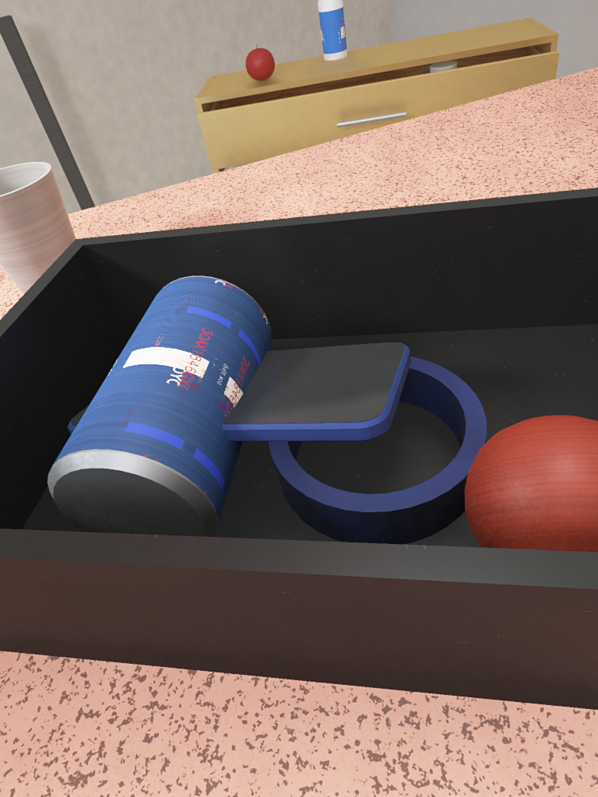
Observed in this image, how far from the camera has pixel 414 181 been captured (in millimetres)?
467

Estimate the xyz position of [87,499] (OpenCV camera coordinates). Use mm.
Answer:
(-78, 37, 194)

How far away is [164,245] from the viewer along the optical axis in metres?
0.288

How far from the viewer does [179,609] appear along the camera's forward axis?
15.2 cm

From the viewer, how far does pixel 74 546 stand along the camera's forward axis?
14.4 centimetres

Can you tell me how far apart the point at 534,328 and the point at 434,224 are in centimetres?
8.5

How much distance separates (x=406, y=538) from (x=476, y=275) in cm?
14.6

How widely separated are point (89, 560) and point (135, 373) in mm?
87

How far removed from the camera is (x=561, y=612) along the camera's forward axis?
0.400 ft

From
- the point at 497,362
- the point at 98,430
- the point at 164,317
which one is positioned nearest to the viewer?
the point at 98,430

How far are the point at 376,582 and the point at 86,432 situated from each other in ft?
0.392

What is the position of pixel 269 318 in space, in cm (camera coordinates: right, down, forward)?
(-1.8, -4.8, 31.3)

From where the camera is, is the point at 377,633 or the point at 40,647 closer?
the point at 377,633

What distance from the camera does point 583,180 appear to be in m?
0.415

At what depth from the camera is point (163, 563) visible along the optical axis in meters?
0.135

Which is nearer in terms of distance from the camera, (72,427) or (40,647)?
(40,647)

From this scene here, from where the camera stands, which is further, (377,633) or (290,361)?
(290,361)

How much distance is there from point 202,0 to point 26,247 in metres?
3.046

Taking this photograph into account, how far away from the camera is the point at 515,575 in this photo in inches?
4.64

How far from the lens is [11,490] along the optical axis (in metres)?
0.240

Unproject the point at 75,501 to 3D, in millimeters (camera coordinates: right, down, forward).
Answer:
(-84, 39, 197)

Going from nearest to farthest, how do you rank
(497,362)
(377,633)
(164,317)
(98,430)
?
(377,633), (98,430), (164,317), (497,362)

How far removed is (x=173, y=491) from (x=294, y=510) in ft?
0.206
